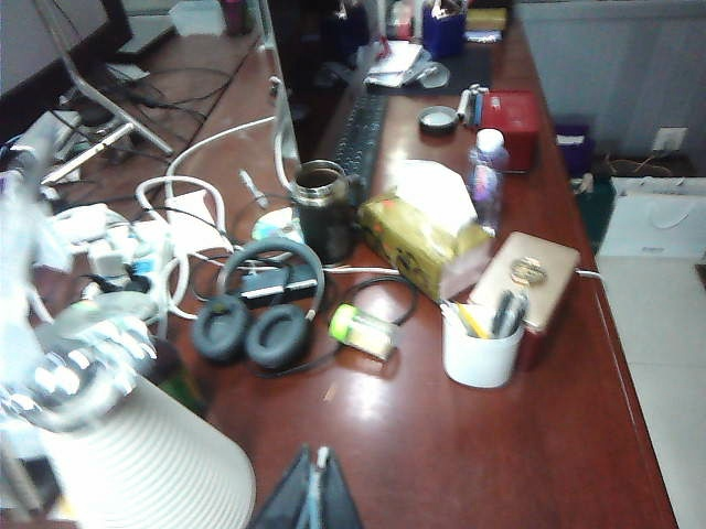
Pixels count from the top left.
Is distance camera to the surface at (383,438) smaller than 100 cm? yes
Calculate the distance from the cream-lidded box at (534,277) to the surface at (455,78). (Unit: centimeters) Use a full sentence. A string stretched from the cream-lidded box at (534,277) to the surface at (455,78) would measure 79.1 cm.
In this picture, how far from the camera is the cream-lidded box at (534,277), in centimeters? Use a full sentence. The image puts the cream-lidded box at (534,277) at a depth of 63.6 cm.
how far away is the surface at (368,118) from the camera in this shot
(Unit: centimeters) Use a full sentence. Measured from the camera, the surface at (368,118) is 113.1 cm away.
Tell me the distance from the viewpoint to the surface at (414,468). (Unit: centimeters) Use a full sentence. The depth of the surface at (414,468) is 56.5 cm.
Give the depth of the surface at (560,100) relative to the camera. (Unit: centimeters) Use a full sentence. From the look of it, the surface at (560,100) is 168.1 cm from the camera.
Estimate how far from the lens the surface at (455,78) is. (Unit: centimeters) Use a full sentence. Measured from the camera, the surface at (455,78) is 126.1 cm away.
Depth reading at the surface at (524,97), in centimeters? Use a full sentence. From the look of it, the surface at (524,97) is 98.0 cm from the camera.
